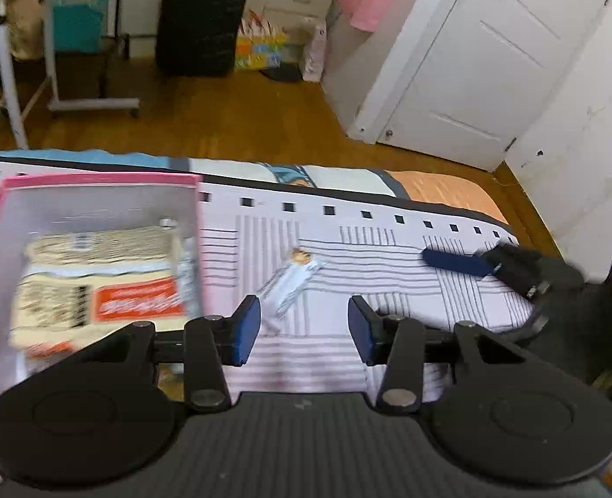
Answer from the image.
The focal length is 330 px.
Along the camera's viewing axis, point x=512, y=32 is 89.9 cm out.
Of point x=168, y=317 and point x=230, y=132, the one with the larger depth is point x=230, y=132.
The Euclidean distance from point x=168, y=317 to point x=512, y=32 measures 146.8 cm.
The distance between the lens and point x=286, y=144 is 117.6 cm.
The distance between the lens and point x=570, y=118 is 110.4 cm.
